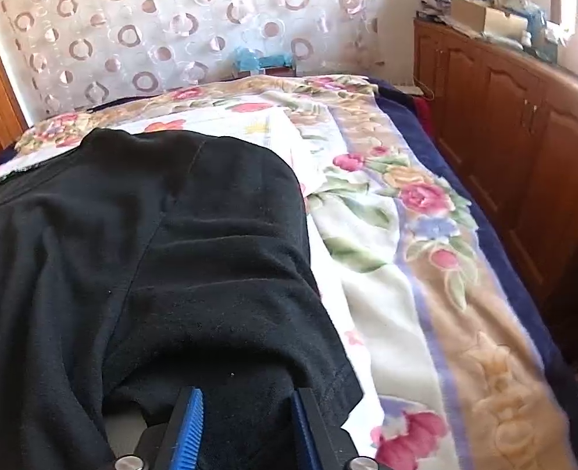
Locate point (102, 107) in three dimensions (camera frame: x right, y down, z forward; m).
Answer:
(-0.772, -0.593, 1.343)

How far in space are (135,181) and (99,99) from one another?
2146 mm

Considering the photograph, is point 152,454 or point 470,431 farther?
point 470,431

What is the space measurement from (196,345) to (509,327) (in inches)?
18.86

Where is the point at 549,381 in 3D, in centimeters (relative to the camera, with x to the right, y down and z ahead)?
(37.7, 17.7, 37.8)

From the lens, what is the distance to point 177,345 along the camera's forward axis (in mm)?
129

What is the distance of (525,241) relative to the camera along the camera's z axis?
1.07 metres

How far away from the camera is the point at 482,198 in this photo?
1.36m

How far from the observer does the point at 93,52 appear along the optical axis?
1.73m

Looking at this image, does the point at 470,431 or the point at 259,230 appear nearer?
the point at 259,230

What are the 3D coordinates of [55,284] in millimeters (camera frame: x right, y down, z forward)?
(-128, 22, 168)

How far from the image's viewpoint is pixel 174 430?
0.08 metres

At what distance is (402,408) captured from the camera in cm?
35.9

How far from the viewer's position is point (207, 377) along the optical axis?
122 mm

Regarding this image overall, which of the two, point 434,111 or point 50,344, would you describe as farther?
point 434,111

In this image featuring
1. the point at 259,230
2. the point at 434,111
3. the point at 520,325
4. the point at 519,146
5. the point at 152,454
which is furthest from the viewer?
the point at 434,111

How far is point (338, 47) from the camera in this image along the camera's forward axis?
6.002 feet

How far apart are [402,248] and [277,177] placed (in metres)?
0.39

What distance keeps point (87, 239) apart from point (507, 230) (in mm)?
1364

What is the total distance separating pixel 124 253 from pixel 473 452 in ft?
1.31

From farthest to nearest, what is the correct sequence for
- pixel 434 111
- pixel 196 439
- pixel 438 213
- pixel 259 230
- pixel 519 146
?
pixel 434 111 > pixel 519 146 > pixel 438 213 > pixel 259 230 > pixel 196 439

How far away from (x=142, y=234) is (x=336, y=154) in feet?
2.22

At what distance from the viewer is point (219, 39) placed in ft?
5.89
